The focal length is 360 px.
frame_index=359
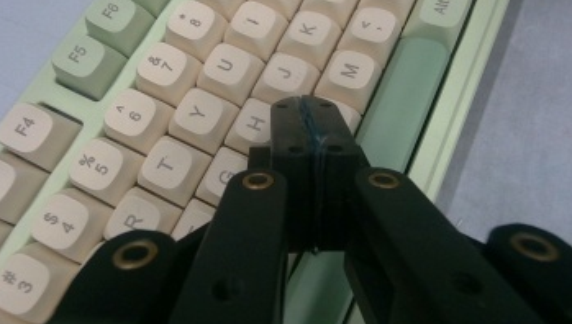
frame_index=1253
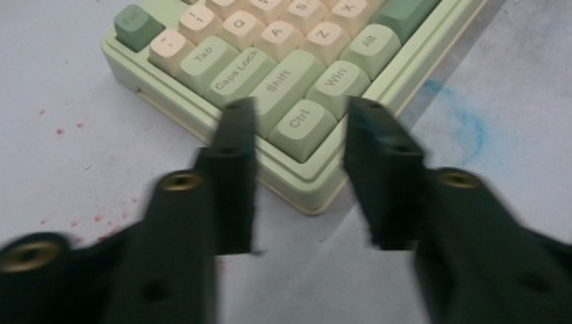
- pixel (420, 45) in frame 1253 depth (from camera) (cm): 15
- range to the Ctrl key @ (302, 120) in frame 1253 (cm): 13
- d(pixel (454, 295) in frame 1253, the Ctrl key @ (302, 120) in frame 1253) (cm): 8
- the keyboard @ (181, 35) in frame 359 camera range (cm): 12
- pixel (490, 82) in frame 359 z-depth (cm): 14
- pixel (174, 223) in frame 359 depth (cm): 11
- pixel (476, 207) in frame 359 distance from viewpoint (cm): 12
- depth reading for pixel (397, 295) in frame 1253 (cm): 13
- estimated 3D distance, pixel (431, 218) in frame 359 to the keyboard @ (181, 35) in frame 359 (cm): 10
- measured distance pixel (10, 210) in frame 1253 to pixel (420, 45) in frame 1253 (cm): 21
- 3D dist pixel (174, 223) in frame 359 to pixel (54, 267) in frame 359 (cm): 3
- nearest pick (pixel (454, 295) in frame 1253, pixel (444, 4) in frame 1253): pixel (454, 295) in frame 1253
